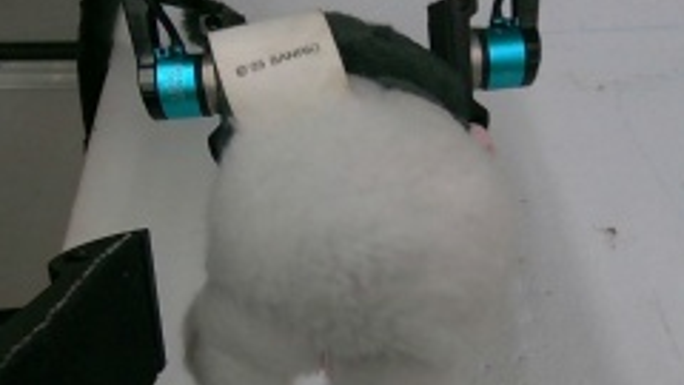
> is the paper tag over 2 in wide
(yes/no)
no
